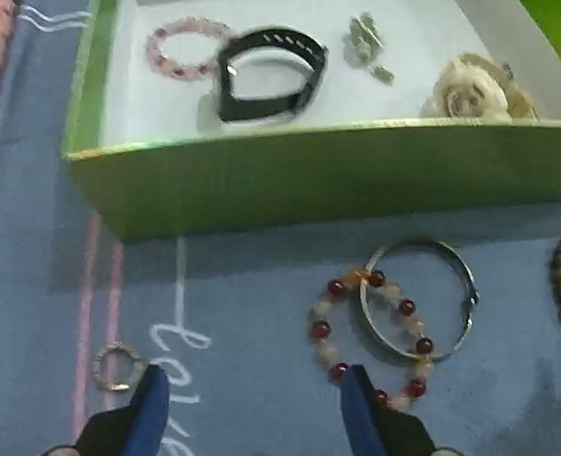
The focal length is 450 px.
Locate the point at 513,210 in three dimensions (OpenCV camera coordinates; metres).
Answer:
(0.131, -0.012, 0.229)

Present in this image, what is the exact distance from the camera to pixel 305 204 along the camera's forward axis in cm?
20.1

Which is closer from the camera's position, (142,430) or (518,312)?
(142,430)

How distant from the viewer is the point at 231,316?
19.7 cm

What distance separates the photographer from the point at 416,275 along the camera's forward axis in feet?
0.69

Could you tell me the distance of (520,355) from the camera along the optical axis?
193 millimetres

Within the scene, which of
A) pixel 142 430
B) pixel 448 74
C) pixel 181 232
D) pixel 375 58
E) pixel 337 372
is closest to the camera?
pixel 142 430

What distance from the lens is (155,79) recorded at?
25.8 centimetres

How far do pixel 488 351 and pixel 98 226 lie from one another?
20.2cm

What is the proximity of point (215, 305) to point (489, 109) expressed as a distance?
170 millimetres

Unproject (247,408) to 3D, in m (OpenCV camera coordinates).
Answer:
(-0.013, 0.076, 0.179)

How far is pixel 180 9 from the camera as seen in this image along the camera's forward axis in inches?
11.45

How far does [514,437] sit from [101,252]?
220 mm

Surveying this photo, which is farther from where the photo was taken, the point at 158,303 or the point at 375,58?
the point at 375,58

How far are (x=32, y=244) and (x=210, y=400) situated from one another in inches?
4.83

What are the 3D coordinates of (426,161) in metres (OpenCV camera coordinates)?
(0.061, -0.028, 0.181)

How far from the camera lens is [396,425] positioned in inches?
3.49

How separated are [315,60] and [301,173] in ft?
0.36

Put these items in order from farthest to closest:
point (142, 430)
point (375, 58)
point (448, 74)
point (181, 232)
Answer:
1. point (375, 58)
2. point (448, 74)
3. point (181, 232)
4. point (142, 430)

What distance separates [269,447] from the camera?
0.565 feet

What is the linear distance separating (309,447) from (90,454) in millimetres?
119

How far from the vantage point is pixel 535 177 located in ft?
0.67
